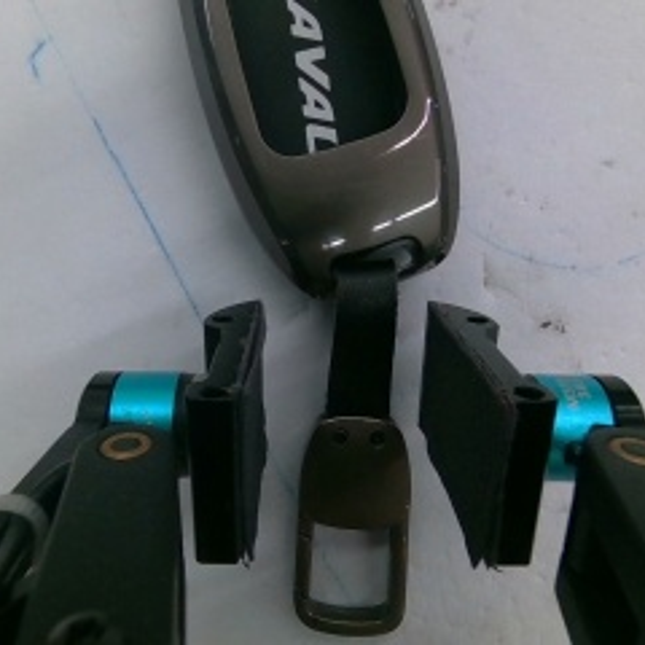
Prompt: Let's figure out how wide the narrow black strap is.
Response: 1.0 cm

Prompt: Measure the narrow black strap for me, longest side.
Response: 2.8 cm

Prompt: Could you work out the distance between the car key fob at pixel x=321, y=84 and the narrow black strap at pixel x=356, y=377?
Response: 5.2 cm

